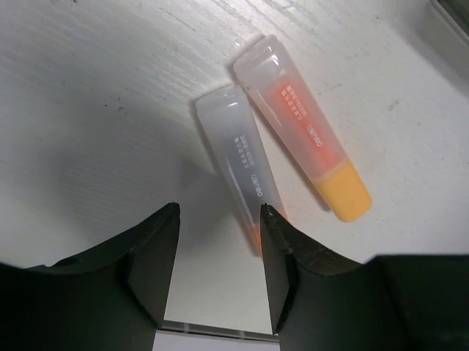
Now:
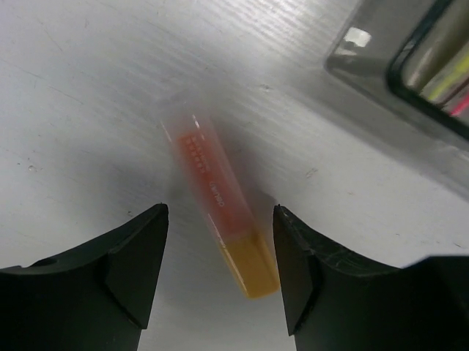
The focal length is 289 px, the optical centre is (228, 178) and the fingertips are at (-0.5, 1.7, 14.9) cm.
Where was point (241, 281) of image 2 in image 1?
[337, 209]
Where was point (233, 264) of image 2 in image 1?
[329, 196]
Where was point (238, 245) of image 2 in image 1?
[337, 177]
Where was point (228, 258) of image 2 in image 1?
[324, 192]
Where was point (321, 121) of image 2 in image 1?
[413, 53]
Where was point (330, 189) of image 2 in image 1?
[404, 120]
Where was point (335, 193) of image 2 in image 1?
[407, 124]
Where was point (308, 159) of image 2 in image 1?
[394, 91]
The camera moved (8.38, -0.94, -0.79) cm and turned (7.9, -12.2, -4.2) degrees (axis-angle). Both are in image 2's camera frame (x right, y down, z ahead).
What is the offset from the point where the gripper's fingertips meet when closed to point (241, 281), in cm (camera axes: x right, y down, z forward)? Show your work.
Same point in image 1: (337, 209)
Lens distortion: small
Corrected for the turn = (337, 209) rotated by (-7.9, 12.2, 4.2) degrees = (415, 268)
Shift in x = 415 - 241 = 174 px
Pixels from centre = 415 - 228 = 187 px
Depth = (focal length × move right - pixels from centre × move ahead) / shift = (289 × 8.38 - 187 × (-0.79)) / 174 = (2421.82 - (-147.73)) / 174 = 2569.55 / 174 = 14.8 cm
Right of the camera = (x - centre x) × depth / focal length = (241 - 228) × 14.8 / 289 = 0.7 cm
Down from the camera = (y - centre y) × depth / focal length = (281 - 178) × 14.8 / 289 = 5.3 cm
Offset = (right, down, depth) - fingertips = (0.7, 5.3, 14.8) - (-0.5, 1.7, 14.9) = (1.2, 3.6, -0.1) cm
Would closing now pinch that exact spot? no
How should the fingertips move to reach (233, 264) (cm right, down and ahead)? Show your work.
Same point in image 1: (329, 196)
Lens distortion: small
Corrected for the turn = (329, 196) rotated by (-7.9, 12.2, 4.2) degrees = (405, 252)
Shift in x = 405 - 233 = 172 px
Pixels from centre = 405 - 228 = 177 px
Depth = (focal length × move right - pixels from centre × move ahead) / shift = (289 × 8.38 - 177 × (-0.79)) / 172 = (2421.82 - (-139.83)) / 172 = 2561.65 / 172 = 14.9 cm
Right of the camera = (x - centre x) × depth / focal length = (233 - 228) × 14.9 / 289 = 0.3 cm
Down from the camera = (y - centre y) × depth / focal length = (264 - 178) × 14.9 / 289 = 4.4 cm
Offset = (right, down, depth) - fingertips = (0.3, 4.4, 14.9) - (-0.5, 1.7, 14.9) = (0.8, 2.7, 0.0) cm
Would closing now pinch that exact spot? maybe
